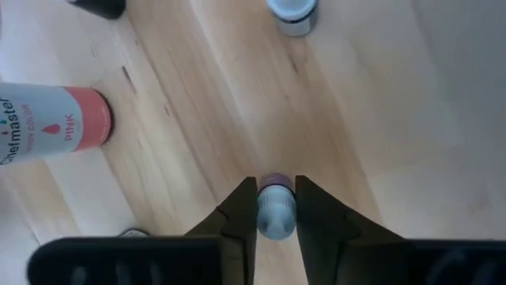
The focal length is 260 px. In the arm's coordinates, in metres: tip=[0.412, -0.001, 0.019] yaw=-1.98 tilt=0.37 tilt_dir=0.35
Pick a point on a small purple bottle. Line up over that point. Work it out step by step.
Small purple bottle: at (276, 213)
Where the gripper would land: (278, 189)
Error right in the image ≈ 0.003 m
Error up in the image ≈ -0.002 m
Image right, in the arm's axes = (cos(yaw), sin(yaw)) = (cos(-1.98), sin(-1.98)) = (-0.398, -0.917)
Image up, in the arm's axes = (-sin(yaw), cos(yaw)) = (0.917, -0.398)
Move = error right × image right + error up × image up = 0.003 × (-0.398, -0.917) + (-0.002) × (0.917, -0.398) = (-0.003, -0.002) m
Goal = tip + move = (0.412, -0.001) + (-0.003, -0.002) = (0.409, -0.003) m
Distance to move = √((-0.003)² + (-0.002)²) = 0.004 m
Lined up before the move (within 0.02 m)? 0.004 < 0.02, so yes
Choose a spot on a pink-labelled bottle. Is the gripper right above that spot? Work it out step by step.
Pink-labelled bottle: at (55, 127)
Where the gripper would land: (278, 189)
Error right in the image ≈ -0.095 m
Error up in the image ≈ 0.028 m
Image right, in the arm's axes = (cos(yaw), sin(yaw)) = (cos(-1.98), sin(-1.98)) = (-0.398, -0.917)
Image up, in the arm's axes = (-sin(yaw), cos(yaw)) = (0.917, -0.398)
Move = error right × image right + error up × image up = -0.095 × (-0.398, -0.917) + 0.028 × (0.917, -0.398) = (0.063, 0.076) m
Goal = tip + move = (0.412, -0.001) + (0.063, 0.076) = (0.475, 0.075) m
Distance to move = √(0.063² + 0.076²) = 0.099 m
Lined up (within 0.02 m)? 0.099 ≥ 0.02, so no
